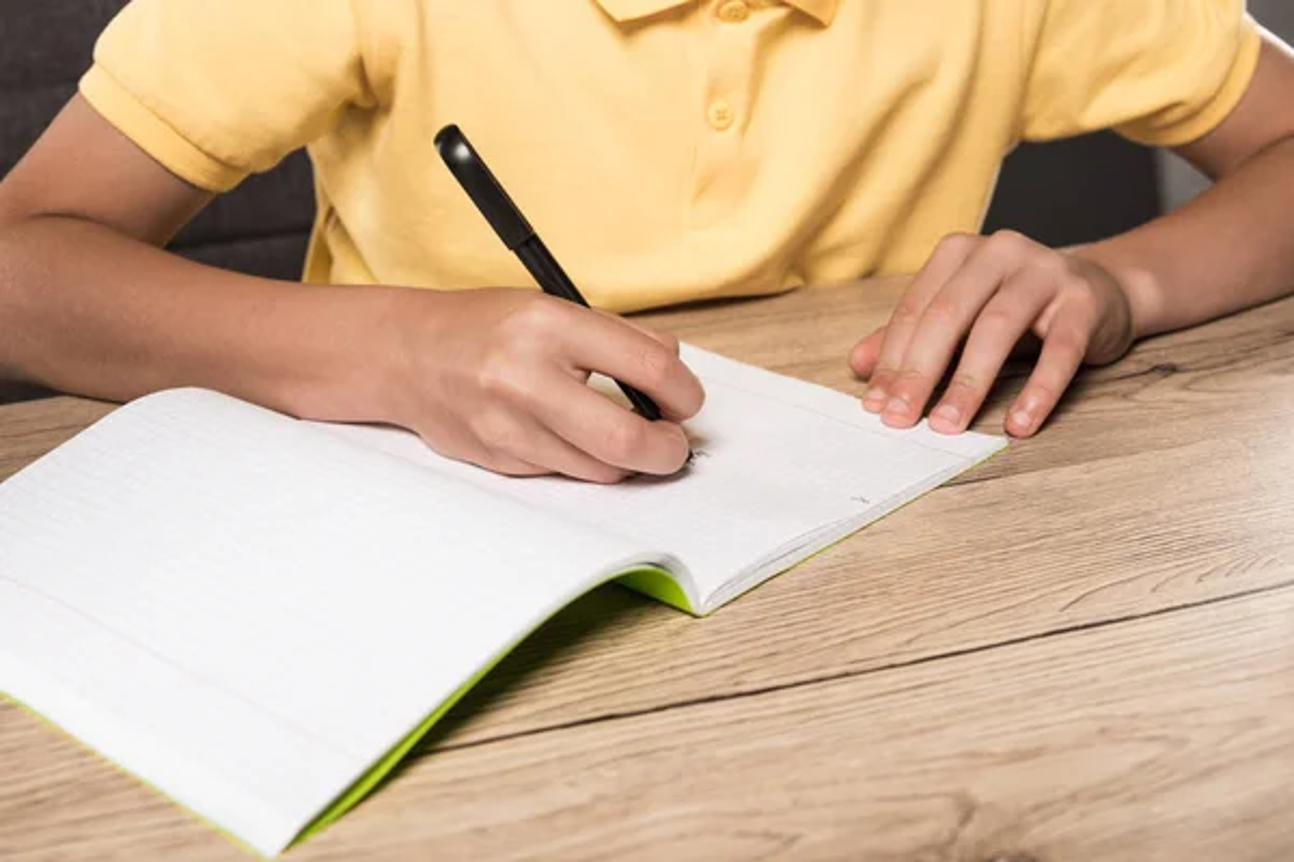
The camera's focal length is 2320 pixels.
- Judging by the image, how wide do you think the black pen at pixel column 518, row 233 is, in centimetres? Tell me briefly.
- Around 1.0 cm across.
